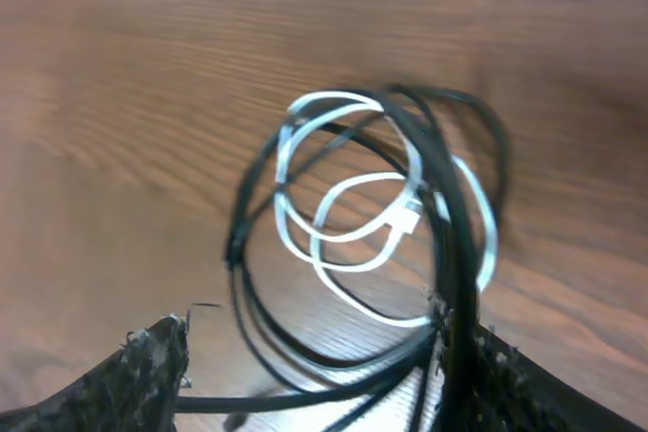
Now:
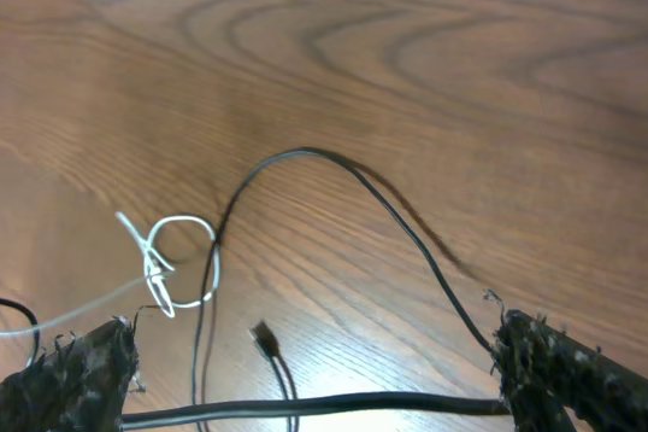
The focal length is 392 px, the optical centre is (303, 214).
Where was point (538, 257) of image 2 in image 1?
out of view
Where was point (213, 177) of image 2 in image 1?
[235, 114]
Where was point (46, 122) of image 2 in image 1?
[11, 81]
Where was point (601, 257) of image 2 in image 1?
out of view
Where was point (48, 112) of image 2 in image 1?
[14, 69]
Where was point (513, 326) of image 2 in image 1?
on the gripper
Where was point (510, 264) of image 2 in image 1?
out of view
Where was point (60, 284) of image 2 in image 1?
[33, 275]
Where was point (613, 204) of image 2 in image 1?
out of view
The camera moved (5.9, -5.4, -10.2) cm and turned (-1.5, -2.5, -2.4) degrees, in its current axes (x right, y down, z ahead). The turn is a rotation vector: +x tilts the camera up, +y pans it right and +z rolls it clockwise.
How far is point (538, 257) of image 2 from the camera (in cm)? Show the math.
Match in image 1: out of view, so can't triangulate
Depth by eye: about 27.7 cm
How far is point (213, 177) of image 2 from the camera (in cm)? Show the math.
Match in image 1: (235, 114)
Lens distortion: small
Without the rotation = (235, 114) rotated by (1.5, 2.5, 2.4) degrees = (257, 101)
Shift in y = 101 - 177 = -76 px
Pixels from centre = 101 - 214 = -113 px
Depth = (focal length * move down - pixels from centre * move ahead) / shift = (392 * (-5.4) - (-113) * (-10.2)) / (-76) = (-2116.8 - 1152.6) / (-76) = -3269.4 / (-76) = 43.0 cm
